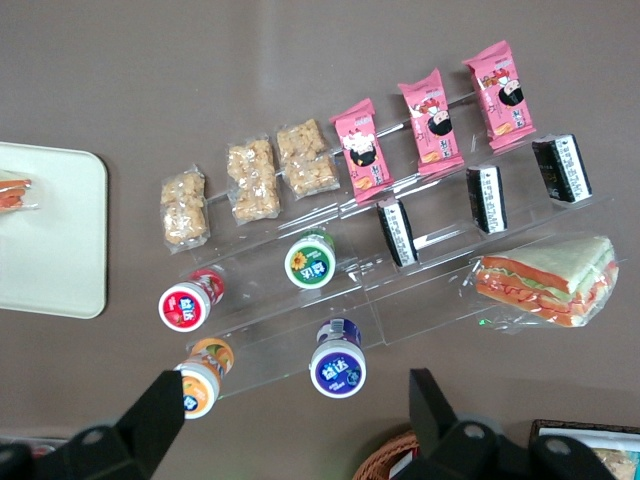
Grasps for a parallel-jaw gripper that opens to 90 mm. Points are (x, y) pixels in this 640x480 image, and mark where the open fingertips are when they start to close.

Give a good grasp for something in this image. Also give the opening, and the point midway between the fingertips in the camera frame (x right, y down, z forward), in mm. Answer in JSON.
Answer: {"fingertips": [[157, 215], [215, 208]], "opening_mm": 89, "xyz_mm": [-202, -41, 562]}

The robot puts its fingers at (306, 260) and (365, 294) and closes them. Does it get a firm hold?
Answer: No

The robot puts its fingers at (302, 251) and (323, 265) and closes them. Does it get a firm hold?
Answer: No

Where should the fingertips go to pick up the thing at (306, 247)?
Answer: [[282, 247], [342, 269]]

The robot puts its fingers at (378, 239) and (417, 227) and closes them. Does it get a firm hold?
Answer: Yes

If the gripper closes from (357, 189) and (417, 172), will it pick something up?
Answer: No

